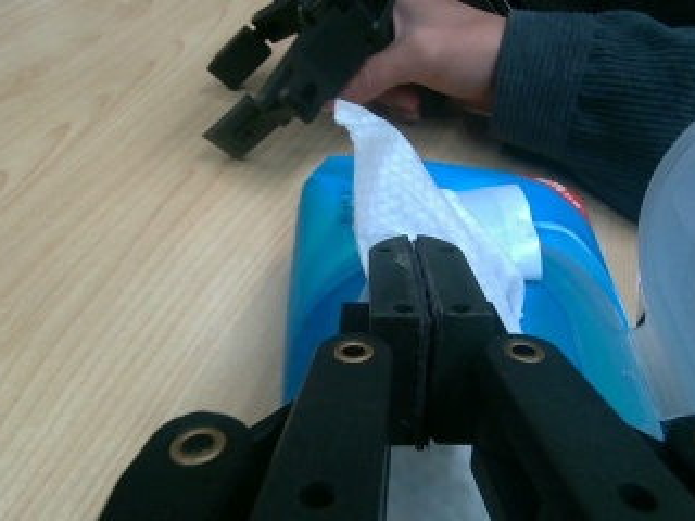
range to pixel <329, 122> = 316 mm
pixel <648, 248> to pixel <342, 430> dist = 129 mm
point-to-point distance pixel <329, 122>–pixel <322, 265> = 183 mm
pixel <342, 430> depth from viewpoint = 57 mm
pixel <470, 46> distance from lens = 254 mm
